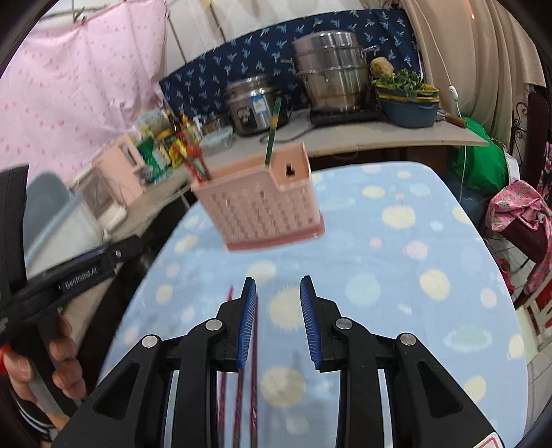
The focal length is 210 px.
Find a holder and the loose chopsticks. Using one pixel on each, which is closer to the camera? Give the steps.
Holder: pixel (259, 207), depth ≈ 32.7 cm
Loose chopsticks: pixel (254, 379), depth ≈ 21.3 cm
Compare the depths: 21.3 < 32.7
Closer: loose chopsticks
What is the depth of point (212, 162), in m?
0.766
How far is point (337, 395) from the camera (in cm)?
17.3
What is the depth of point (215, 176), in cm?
36.4
